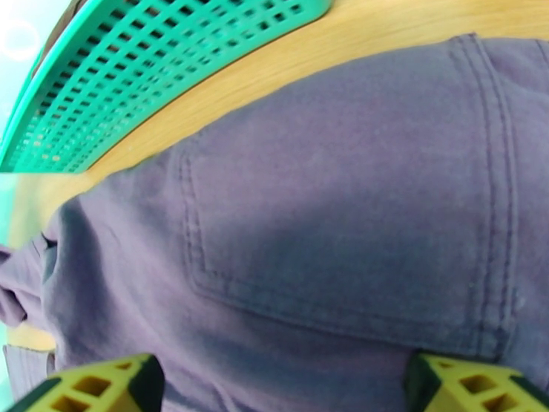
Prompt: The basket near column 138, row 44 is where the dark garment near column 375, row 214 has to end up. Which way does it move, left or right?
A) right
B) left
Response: B)

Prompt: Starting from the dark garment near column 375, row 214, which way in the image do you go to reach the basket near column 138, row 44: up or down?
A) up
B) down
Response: A)

